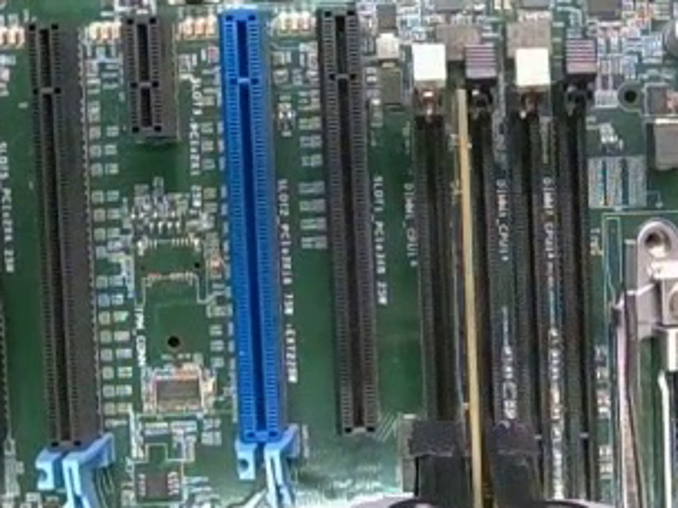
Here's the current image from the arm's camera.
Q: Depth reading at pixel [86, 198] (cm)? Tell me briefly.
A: Looks like 19.7 cm.
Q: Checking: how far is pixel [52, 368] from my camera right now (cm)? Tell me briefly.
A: 19.5 cm.
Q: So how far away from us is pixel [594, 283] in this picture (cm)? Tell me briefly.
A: Roughly 19.2 cm.
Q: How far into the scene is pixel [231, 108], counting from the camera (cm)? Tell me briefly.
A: About 18.4 cm.
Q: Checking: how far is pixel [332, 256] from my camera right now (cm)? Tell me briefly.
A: About 19.1 cm from the camera.
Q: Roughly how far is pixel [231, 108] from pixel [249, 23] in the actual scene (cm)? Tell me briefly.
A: Somewhere around 1.8 cm.
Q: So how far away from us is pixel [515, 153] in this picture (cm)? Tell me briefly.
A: It's about 18.8 cm away.
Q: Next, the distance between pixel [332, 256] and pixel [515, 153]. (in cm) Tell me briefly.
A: About 4.5 cm, straight-line.
